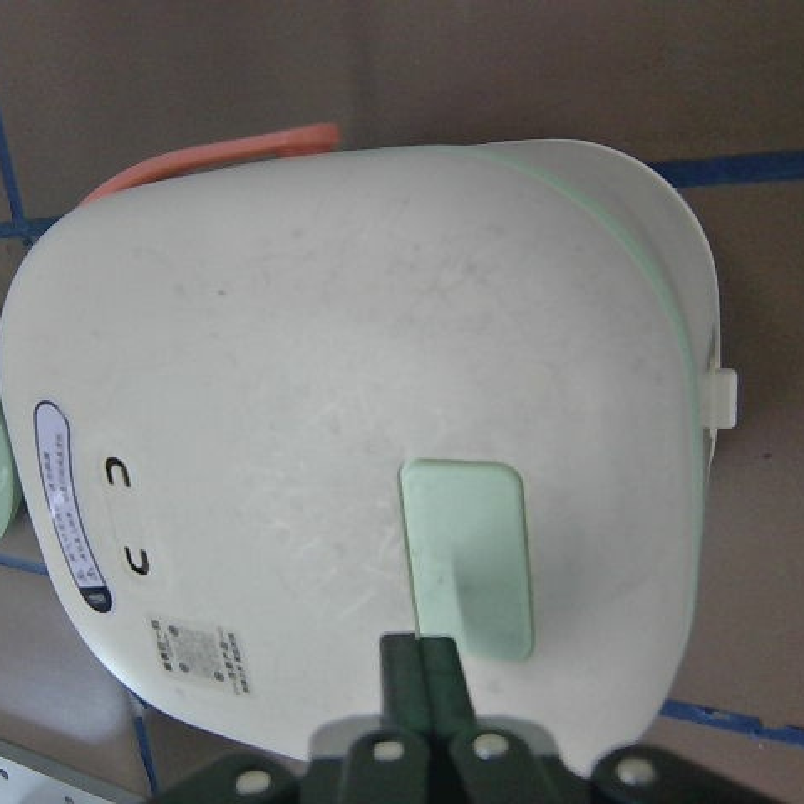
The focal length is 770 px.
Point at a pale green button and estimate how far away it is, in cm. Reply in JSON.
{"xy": [466, 535], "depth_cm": 15.8}
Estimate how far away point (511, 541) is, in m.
0.15
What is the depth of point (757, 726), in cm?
33.8
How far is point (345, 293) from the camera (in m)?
0.15
